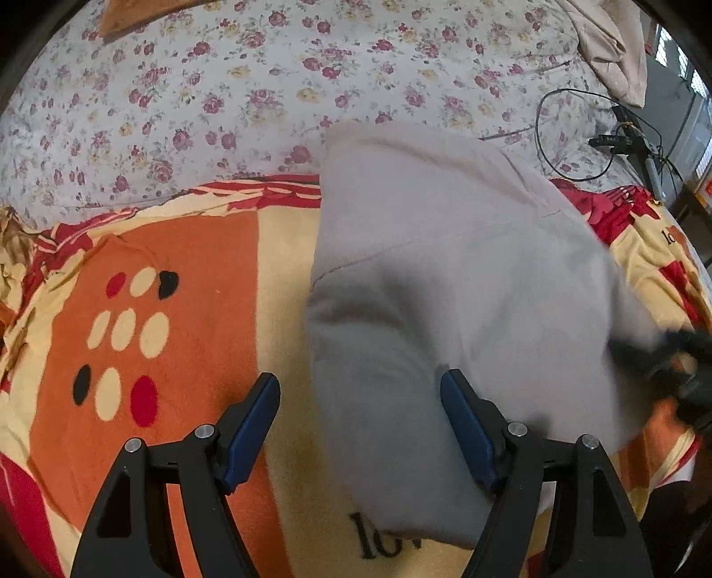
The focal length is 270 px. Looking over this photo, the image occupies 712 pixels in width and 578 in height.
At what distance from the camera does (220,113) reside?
0.237 m

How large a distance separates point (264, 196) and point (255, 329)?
0.170 meters

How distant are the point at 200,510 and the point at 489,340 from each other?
0.128 meters

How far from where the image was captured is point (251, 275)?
0.622 feet

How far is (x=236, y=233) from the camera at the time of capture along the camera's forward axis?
0.722 feet

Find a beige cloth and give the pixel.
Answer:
(614, 49)

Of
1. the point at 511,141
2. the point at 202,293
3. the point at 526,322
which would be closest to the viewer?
the point at 526,322

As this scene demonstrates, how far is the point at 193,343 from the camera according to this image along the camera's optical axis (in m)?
0.154

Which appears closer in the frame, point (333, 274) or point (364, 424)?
point (364, 424)

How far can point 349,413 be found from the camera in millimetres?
105

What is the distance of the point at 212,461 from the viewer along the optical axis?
61mm

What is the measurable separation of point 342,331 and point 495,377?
7.3 centimetres

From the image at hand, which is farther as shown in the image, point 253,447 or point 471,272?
point 471,272

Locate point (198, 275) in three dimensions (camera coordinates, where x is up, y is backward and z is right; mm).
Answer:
(21, -191, -128)

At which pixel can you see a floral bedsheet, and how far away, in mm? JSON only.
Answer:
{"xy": [231, 89], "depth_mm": 228}

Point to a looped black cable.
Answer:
(574, 133)

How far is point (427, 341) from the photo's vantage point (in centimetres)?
11.9

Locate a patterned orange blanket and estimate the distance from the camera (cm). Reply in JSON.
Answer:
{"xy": [187, 275], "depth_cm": 19.1}

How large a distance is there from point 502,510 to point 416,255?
115 mm

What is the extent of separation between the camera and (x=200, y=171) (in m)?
0.264

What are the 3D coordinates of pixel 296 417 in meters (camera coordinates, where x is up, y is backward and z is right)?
(-0.056, -0.124, -0.031)
